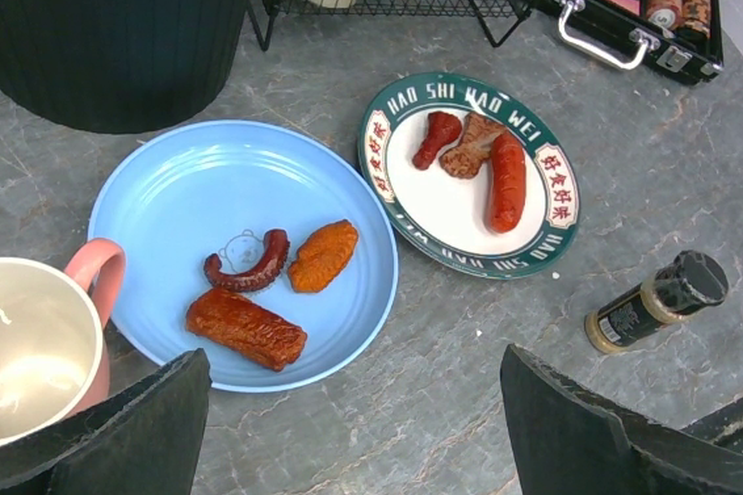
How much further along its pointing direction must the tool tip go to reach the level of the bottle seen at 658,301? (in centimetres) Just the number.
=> 16.2
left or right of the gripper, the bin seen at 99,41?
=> left
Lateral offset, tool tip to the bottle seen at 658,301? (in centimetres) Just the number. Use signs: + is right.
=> 20.6
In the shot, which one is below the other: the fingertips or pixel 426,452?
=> pixel 426,452
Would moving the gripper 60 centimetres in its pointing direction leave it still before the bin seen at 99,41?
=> nope
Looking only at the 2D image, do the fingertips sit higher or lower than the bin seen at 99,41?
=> lower
